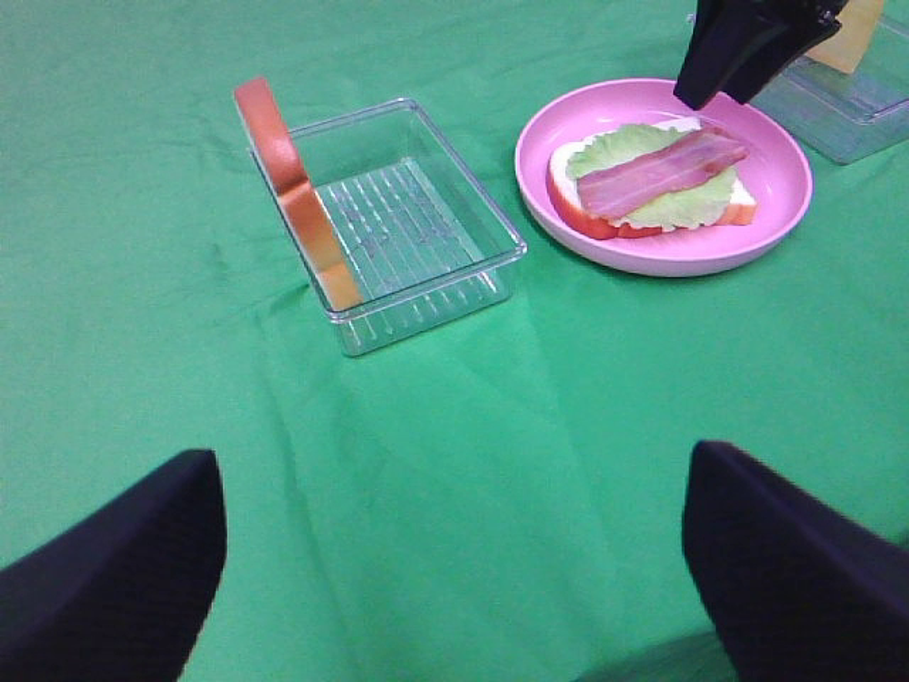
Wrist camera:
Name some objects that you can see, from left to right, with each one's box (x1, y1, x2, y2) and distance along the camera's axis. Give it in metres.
- clear plastic container: [284, 98, 527, 355], 0.508 m
- pink plate: [516, 78, 812, 277], 0.525 m
- bread slice: [547, 117, 757, 240], 0.510 m
- green lettuce leaf: [567, 124, 737, 229], 0.494 m
- bacon slice: [577, 126, 749, 220], 0.494 m
- clear plastic container: [753, 17, 909, 163], 0.540 m
- beige block: [807, 0, 885, 74], 0.634 m

